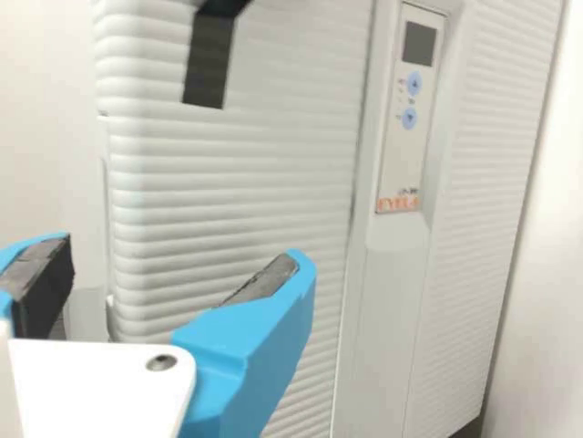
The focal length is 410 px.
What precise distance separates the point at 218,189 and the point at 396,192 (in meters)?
0.149

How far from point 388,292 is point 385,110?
13.9 centimetres

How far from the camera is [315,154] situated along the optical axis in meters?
0.258

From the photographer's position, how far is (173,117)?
20.5 cm

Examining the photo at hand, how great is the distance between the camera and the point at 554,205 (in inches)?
16.11

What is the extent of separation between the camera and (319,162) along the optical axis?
0.856ft

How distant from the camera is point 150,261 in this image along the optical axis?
0.216 m

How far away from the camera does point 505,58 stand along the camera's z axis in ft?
1.146

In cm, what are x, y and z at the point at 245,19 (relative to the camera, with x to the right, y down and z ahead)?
(-2.4, -10.4, 21.5)

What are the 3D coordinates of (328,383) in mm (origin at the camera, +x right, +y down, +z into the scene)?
(28, 125, 312)

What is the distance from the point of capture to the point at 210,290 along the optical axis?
23.9 cm

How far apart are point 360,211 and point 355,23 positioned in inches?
4.71

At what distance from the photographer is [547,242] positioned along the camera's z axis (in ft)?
1.367

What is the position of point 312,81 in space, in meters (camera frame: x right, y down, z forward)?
(0.013, -0.081, 0.245)

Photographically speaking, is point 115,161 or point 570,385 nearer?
point 115,161

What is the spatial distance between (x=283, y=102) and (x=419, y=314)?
0.223 metres

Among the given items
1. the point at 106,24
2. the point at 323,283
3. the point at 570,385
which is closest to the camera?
the point at 106,24

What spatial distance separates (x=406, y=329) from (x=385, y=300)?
1.74 inches

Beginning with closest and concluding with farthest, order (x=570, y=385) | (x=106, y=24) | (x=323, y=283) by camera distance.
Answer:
(x=106, y=24) → (x=323, y=283) → (x=570, y=385)

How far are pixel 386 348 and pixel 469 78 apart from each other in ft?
0.743

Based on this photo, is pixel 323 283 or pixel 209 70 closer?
pixel 209 70

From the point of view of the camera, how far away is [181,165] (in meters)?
0.213
